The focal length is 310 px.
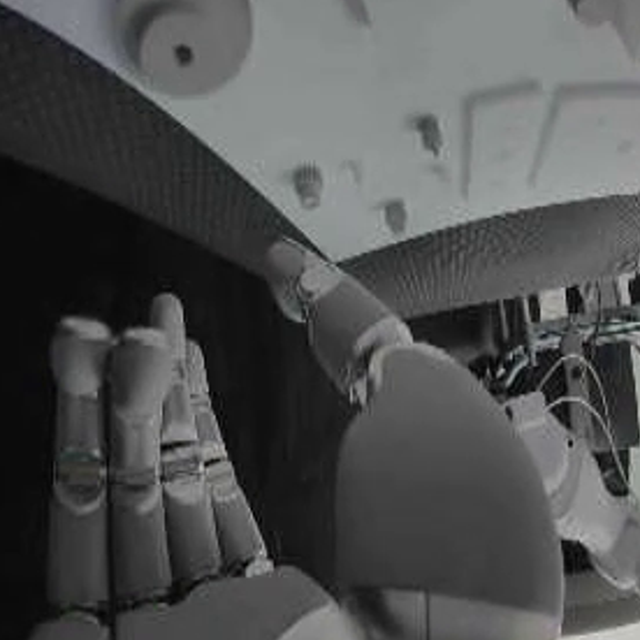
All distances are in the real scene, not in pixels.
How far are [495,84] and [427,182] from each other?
0.10 meters

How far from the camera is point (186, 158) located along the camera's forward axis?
203mm

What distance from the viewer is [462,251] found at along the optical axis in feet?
1.39

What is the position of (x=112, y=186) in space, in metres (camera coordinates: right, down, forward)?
(-0.153, -0.089, 0.202)

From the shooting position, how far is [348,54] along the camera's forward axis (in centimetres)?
15.1

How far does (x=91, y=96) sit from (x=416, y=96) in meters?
0.19

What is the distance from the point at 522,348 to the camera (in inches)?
40.82

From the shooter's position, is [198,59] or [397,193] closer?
[198,59]

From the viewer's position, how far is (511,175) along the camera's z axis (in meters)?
0.25

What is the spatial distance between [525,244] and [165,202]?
0.45 m

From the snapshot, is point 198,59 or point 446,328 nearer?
point 198,59

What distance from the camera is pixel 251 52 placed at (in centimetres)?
14.1

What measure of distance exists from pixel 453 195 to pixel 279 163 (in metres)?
0.17

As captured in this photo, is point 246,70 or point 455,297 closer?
point 246,70

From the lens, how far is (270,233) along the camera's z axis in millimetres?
328

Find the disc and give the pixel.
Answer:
(184, 19)

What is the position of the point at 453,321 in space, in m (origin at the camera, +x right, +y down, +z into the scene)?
(0.656, -0.011, 1.494)

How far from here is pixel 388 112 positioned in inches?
7.58
